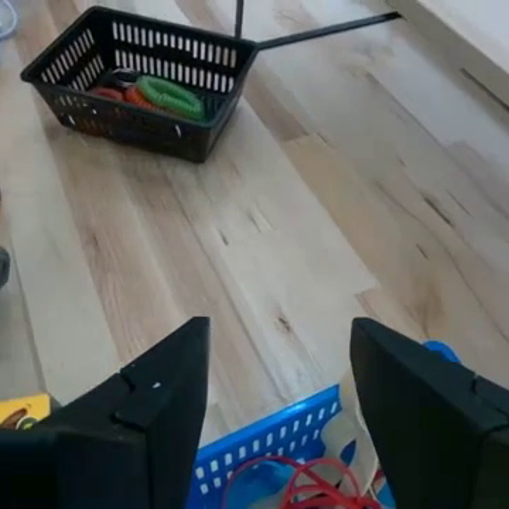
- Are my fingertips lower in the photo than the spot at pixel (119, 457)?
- No.
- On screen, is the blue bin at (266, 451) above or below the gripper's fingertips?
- Below.
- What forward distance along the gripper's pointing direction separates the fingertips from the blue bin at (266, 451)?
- Roughly 3 inches.
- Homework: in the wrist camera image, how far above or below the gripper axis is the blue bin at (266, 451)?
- 4 inches down.
